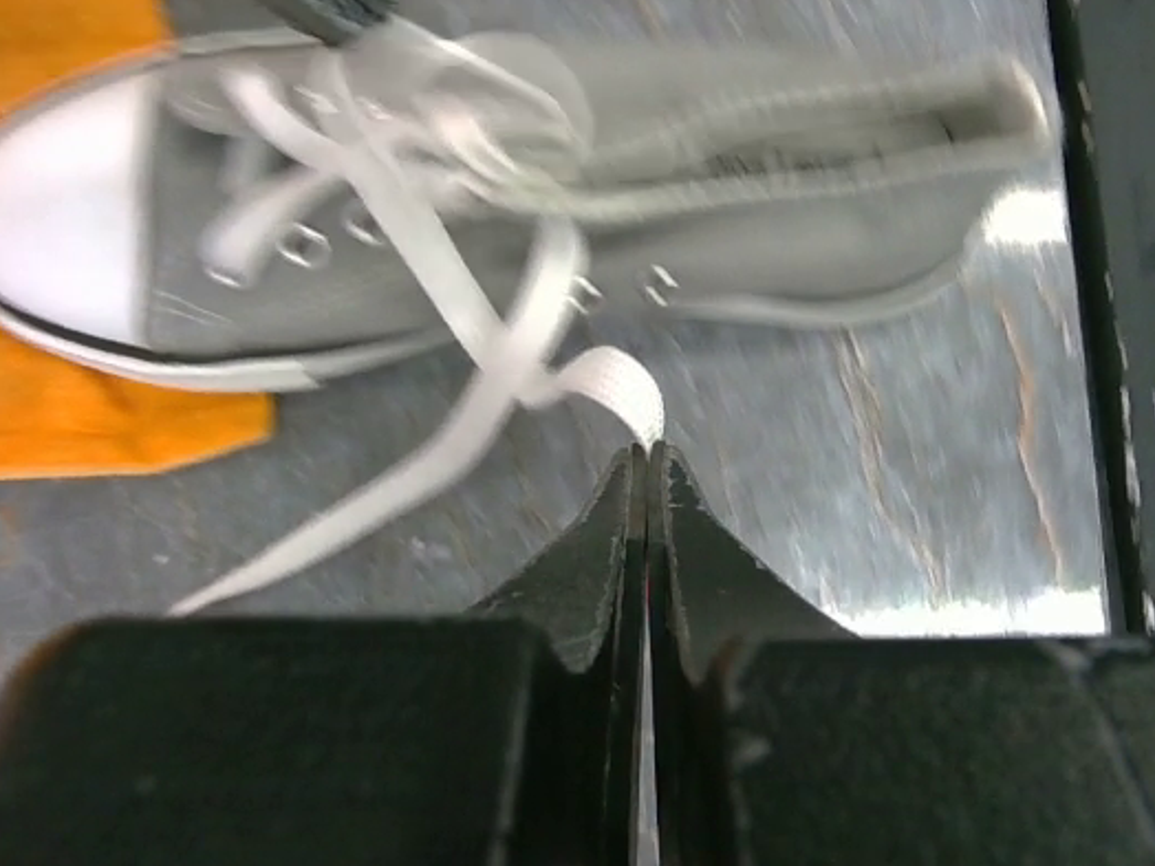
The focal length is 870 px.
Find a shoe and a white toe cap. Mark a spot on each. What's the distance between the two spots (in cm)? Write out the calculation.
Shoe: at (232, 212), depth ≈ 18.9 cm
White toe cap: at (51, 234), depth ≈ 19.6 cm
Offset in the image plane ≈ 4.6 cm
Depth offset = 19.6 - 18.9 = 0.7 cm
Straight-line distance = √(offset in the image plane² + depth offset²) = √(4.6² + 0.7²) = 4.7 cm
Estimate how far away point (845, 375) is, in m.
0.233
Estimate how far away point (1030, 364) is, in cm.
23.2
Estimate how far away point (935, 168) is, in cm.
16.9
